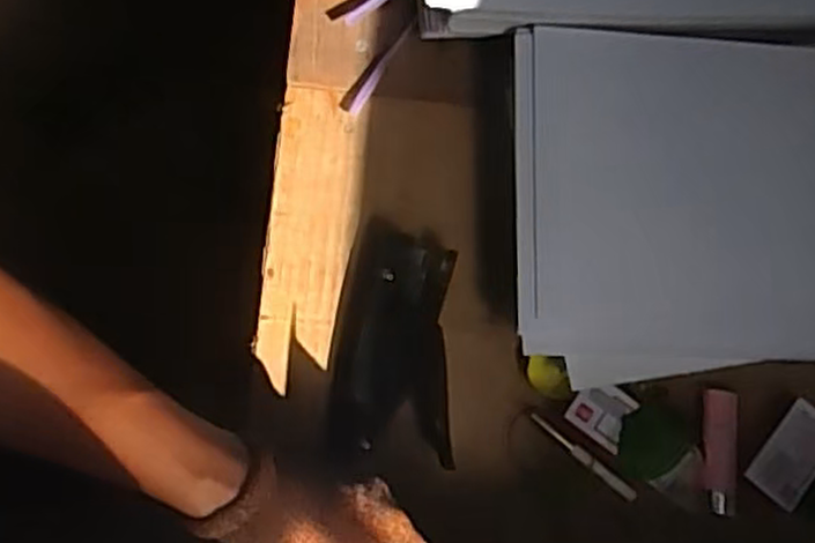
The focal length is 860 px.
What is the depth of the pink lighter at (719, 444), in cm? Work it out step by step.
Edge pixels: (719, 389), (719, 515)
Real span across the view ≈ 8.1 cm
Span in the image = 515 - 389 = 126 px
Depth = focal length × real span / span in the image = 860 × 8.1 / 126 = 55.3 cm
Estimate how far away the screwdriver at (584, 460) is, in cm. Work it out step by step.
Edge pixels: (532, 411), (634, 500)
Real span across the view ≈ 8.7 cm
Span in the image = √((634 - 532)² + (500 - 411)²) = 135 px
Depth = focal length × real span / span in the image = 860 × 8.7 / 135 = 55.4 cm
